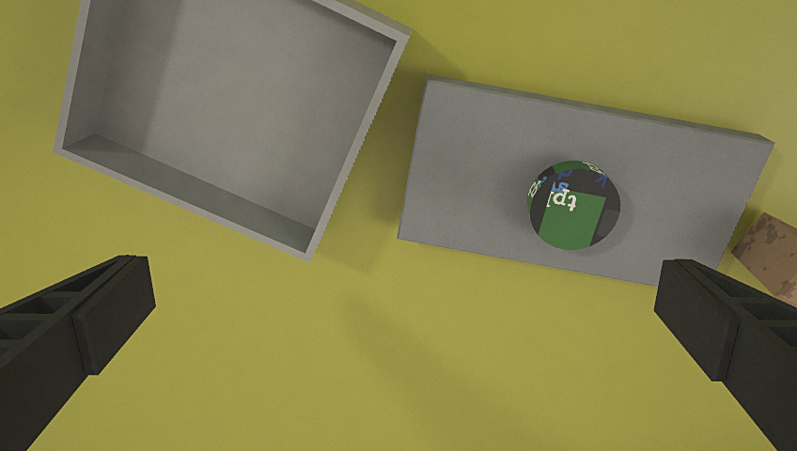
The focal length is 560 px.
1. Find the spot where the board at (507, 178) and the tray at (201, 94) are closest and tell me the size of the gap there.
Around 0.7 centimetres.
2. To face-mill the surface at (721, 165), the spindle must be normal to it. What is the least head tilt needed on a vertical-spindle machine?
Around 0 degrees.
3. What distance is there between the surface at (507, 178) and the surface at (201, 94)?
Around 7.9 centimetres.
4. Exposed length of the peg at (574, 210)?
Around 0.6 centimetres.
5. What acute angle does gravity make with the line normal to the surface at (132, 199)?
Around 0 degrees.
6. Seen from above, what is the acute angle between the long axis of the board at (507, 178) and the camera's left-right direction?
Around 9 degrees.
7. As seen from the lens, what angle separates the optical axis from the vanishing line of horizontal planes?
Around 65 degrees.
